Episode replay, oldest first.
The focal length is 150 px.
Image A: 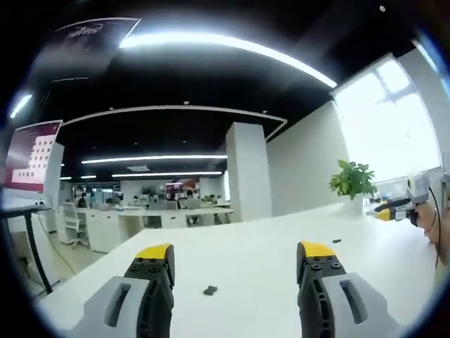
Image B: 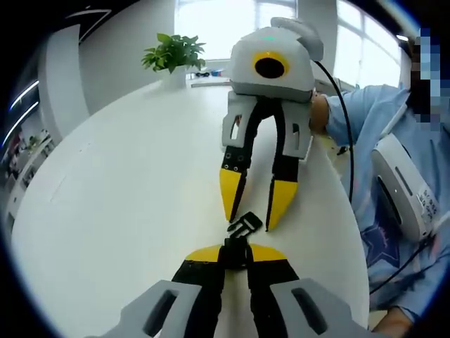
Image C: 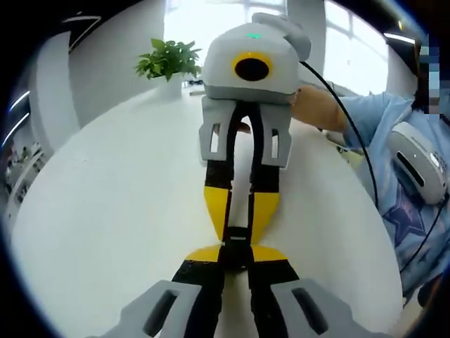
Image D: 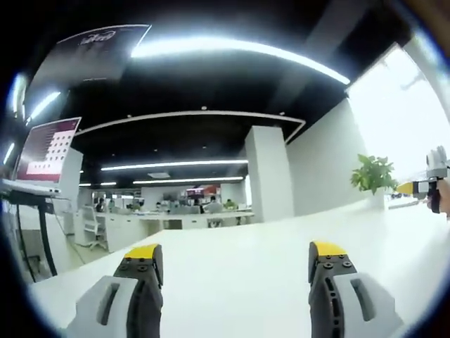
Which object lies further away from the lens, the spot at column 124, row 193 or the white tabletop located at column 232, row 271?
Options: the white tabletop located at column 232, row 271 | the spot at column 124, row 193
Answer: the spot at column 124, row 193
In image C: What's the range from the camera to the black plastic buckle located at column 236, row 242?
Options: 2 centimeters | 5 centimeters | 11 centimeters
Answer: 11 centimeters
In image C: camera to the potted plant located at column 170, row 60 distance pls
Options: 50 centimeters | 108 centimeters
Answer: 50 centimeters
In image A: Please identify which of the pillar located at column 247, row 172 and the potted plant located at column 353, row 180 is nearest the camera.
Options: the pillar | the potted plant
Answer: the potted plant
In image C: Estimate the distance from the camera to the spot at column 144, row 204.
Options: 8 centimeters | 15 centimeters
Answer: 15 centimeters
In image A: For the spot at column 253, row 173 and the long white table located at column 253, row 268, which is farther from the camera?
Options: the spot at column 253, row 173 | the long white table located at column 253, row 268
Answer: the spot at column 253, row 173
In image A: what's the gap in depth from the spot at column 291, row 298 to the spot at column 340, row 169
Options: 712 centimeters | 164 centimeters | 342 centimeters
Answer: 164 centimeters
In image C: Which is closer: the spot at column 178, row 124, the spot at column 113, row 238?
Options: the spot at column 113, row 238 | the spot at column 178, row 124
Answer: the spot at column 113, row 238
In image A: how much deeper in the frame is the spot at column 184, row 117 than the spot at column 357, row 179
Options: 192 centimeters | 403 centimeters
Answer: 192 centimeters
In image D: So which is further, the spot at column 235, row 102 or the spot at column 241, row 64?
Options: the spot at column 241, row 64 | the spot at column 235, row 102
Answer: the spot at column 235, row 102
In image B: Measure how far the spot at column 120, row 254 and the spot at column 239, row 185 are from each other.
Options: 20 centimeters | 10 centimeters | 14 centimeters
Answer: 14 centimeters
